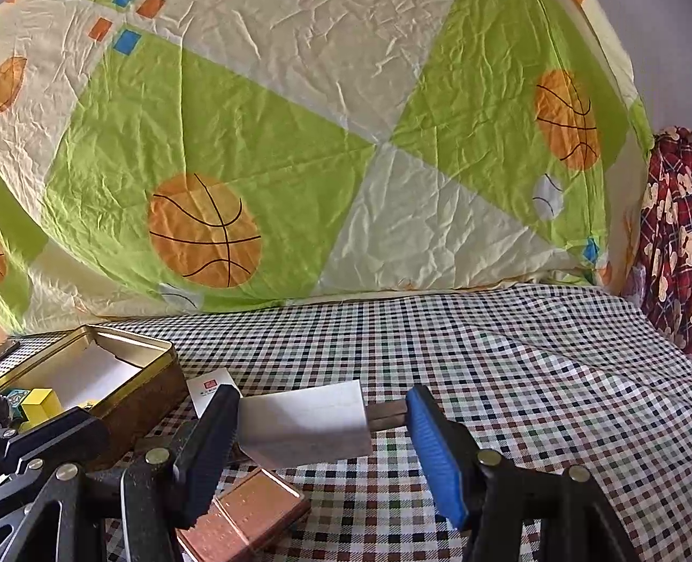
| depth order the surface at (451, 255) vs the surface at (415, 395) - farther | The surface at (451, 255). |
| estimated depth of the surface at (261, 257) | 40.6 cm. |
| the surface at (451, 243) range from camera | 41.8 cm. |
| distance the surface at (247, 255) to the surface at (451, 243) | 26.5 cm. |
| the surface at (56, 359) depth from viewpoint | 27.8 cm. |
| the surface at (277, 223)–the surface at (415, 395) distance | 32.7 cm. |
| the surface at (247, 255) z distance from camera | 40.3 cm. |
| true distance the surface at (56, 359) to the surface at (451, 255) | 53.1 cm. |
